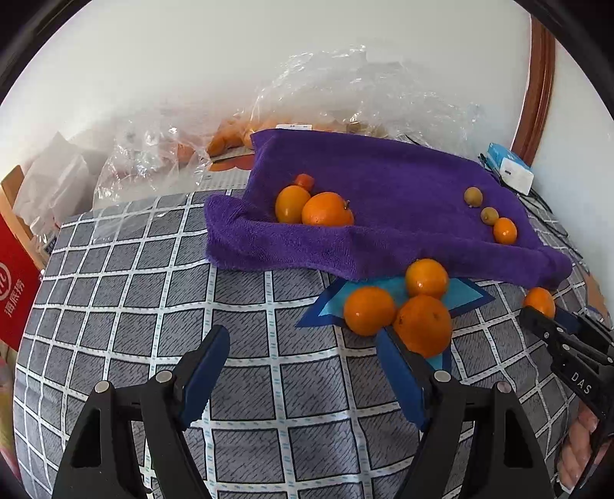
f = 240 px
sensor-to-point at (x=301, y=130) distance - 28 centimeters
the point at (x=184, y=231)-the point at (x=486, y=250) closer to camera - the point at (x=486, y=250)
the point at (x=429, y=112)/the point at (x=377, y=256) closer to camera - the point at (x=377, y=256)
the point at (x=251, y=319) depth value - 15 centimeters
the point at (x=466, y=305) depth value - 16 centimeters
